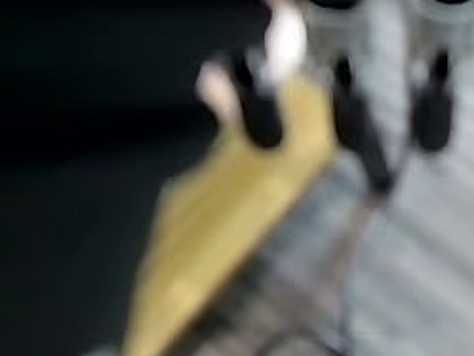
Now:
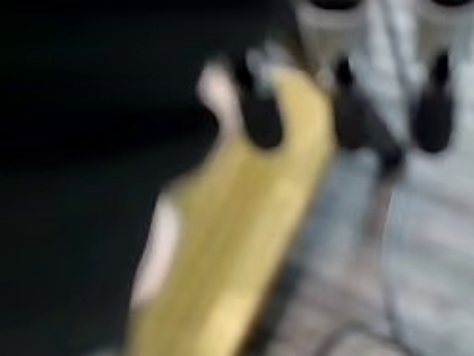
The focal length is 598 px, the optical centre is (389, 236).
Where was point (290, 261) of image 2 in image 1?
[260, 255]
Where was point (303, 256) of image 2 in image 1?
[274, 253]
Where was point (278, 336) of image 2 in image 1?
[229, 323]
